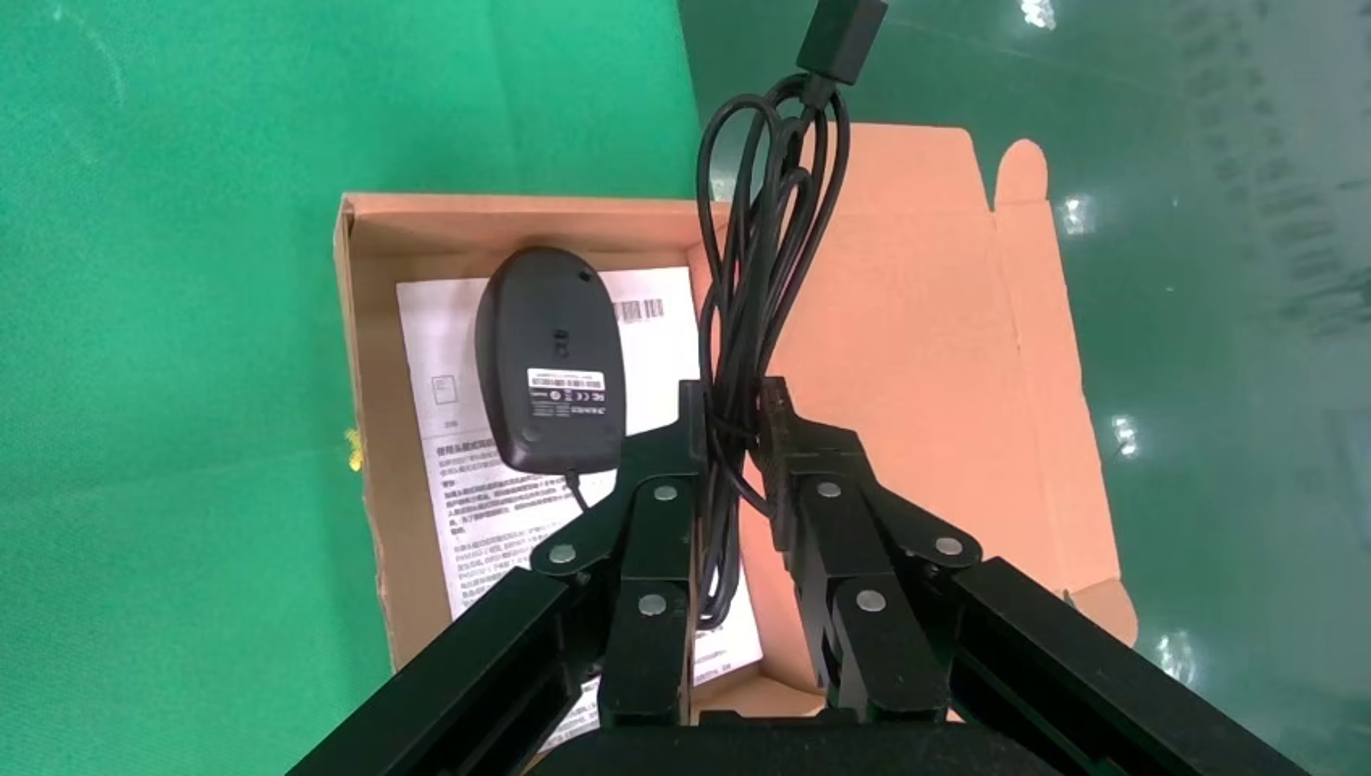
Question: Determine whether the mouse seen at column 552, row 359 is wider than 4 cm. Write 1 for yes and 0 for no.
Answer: 1

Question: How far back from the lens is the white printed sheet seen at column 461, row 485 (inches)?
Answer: Roughly 11.5 in.

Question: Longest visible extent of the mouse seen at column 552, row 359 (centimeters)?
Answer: Roughly 9.5 cm.

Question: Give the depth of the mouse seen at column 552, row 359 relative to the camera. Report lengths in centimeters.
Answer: Roughly 28.1 cm.

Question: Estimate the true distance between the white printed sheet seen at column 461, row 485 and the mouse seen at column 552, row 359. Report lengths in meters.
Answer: Roughly 0.066 m.

